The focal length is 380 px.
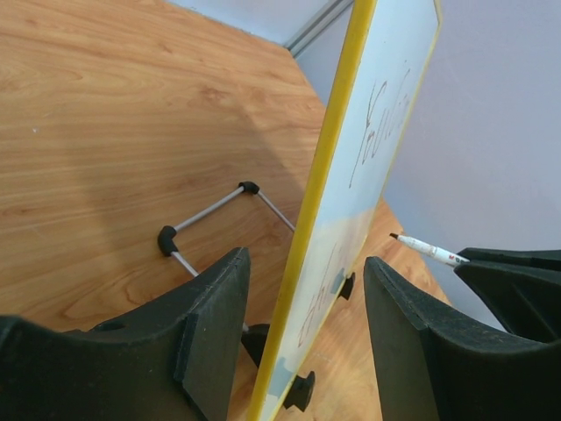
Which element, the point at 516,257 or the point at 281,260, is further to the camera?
the point at 281,260

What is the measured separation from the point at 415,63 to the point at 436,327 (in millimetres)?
268

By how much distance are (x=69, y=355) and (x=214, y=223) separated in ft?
1.001

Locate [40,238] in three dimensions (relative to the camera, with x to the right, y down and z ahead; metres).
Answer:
(-0.140, 0.016, 0.230)

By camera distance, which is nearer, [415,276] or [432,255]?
[432,255]

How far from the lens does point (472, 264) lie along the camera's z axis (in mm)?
254

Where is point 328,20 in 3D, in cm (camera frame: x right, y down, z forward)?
(10.1, -39.8, 78.9)

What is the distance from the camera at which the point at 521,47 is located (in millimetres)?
642

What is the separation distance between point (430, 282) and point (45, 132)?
2.099 ft

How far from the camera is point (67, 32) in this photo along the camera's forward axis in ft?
1.103

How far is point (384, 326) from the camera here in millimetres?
103

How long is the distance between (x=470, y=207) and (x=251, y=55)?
507 millimetres

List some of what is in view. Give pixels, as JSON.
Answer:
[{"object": "thin wire stand", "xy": [208, 211]}]

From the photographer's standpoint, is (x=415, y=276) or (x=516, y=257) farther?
(x=415, y=276)

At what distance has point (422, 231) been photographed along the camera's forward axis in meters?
0.789

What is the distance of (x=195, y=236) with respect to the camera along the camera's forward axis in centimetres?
32.1

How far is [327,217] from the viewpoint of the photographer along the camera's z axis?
0.163 meters

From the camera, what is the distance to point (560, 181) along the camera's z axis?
652 millimetres
